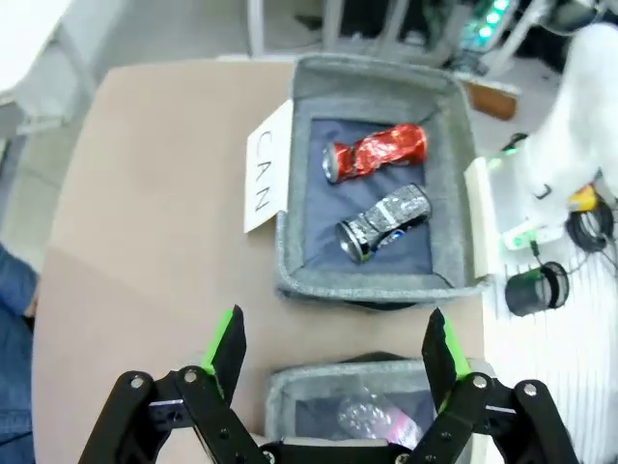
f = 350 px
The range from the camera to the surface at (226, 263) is 424 mm.
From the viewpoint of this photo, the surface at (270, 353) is 391 mm away.
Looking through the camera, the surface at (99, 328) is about 369 mm away.
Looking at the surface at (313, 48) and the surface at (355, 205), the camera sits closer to the surface at (355, 205).
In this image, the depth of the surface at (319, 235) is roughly 426 mm.
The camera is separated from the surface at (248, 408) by 362 mm.
